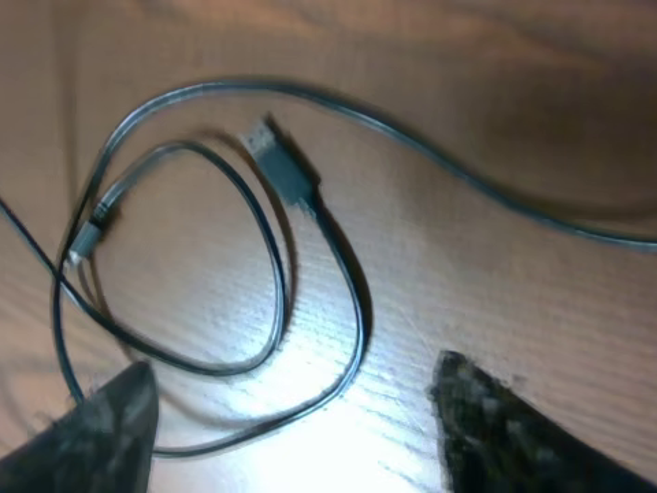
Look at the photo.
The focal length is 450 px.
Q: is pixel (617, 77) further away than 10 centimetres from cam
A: Yes
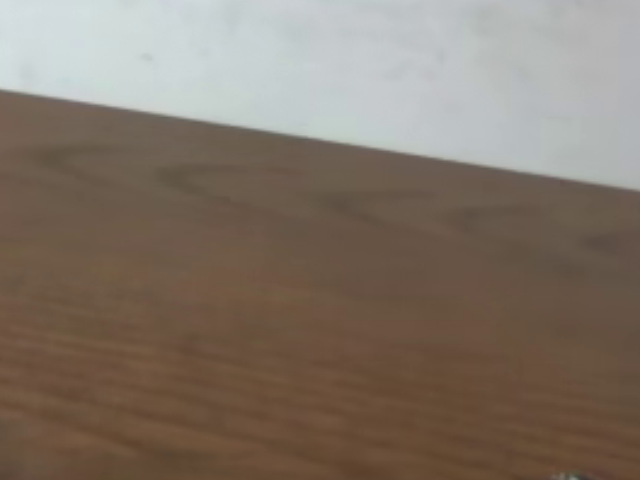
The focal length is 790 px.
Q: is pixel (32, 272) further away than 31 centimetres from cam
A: Yes
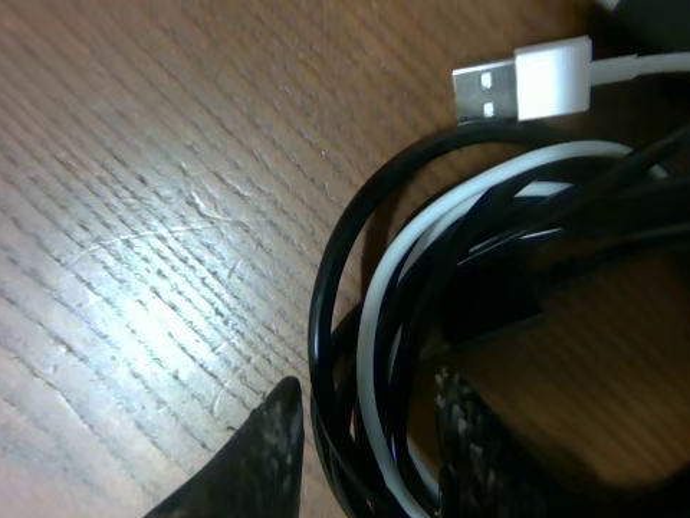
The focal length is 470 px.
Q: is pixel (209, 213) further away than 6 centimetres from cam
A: Yes
